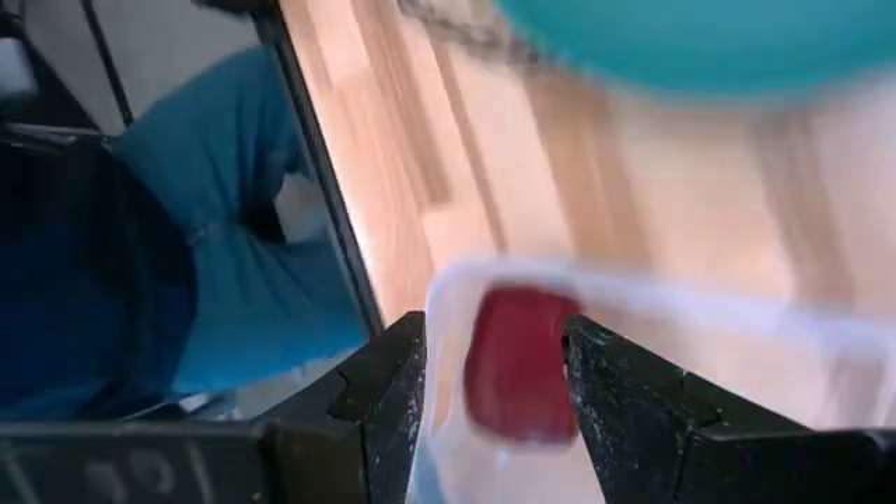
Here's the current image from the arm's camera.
Query: Please report the distance between the fingertips and the teal plate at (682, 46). Use a full sentence.
Result: The teal plate is located 14.9 cm from the end effector's fingertips.
